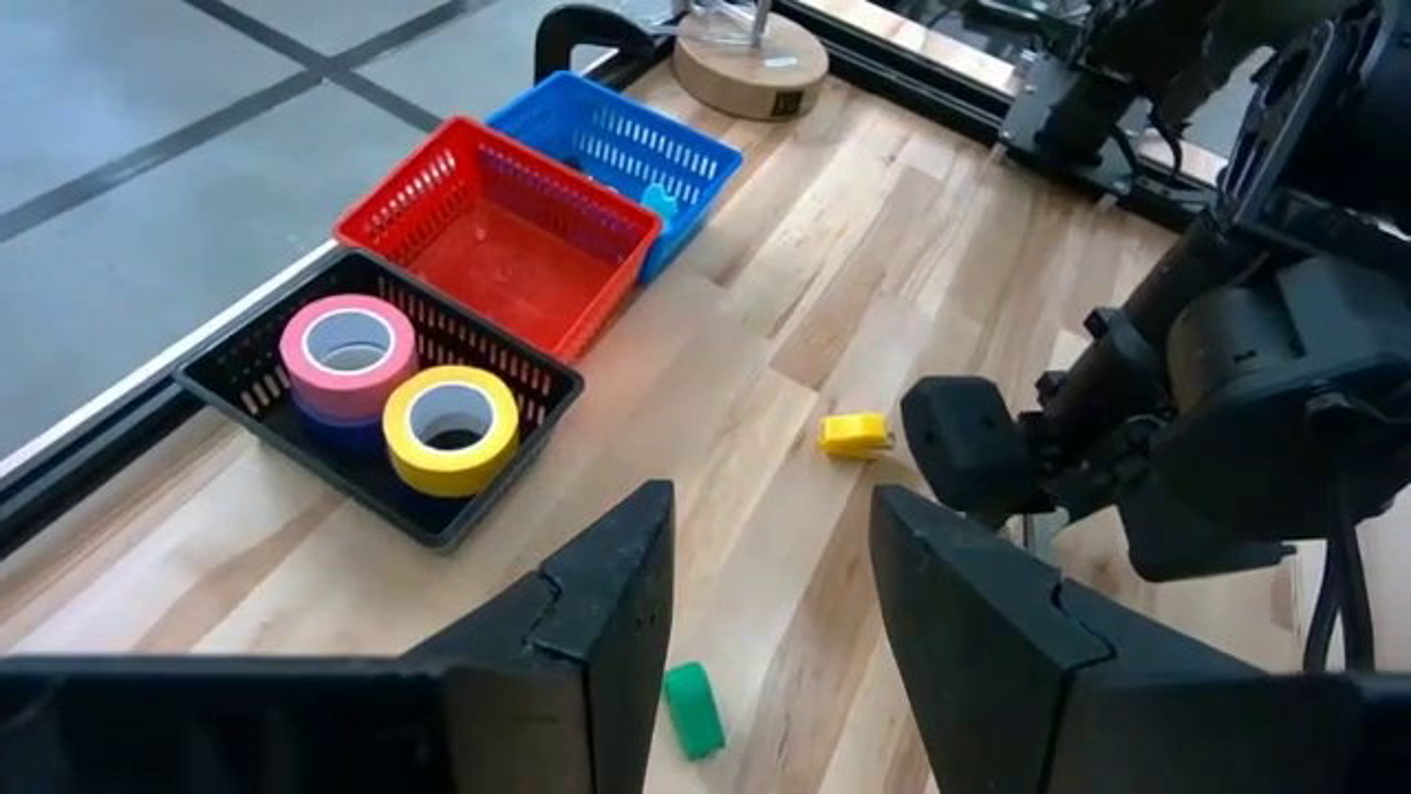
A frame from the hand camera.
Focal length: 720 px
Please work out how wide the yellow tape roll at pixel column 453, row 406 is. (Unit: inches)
about 2.3 in
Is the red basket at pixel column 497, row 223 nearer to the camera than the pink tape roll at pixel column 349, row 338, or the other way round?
the pink tape roll
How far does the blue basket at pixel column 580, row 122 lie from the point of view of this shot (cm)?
about 53.1 cm
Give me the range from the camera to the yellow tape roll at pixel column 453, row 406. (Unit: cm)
about 35.0 cm
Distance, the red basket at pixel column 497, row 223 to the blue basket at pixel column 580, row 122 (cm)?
about 11.6 cm
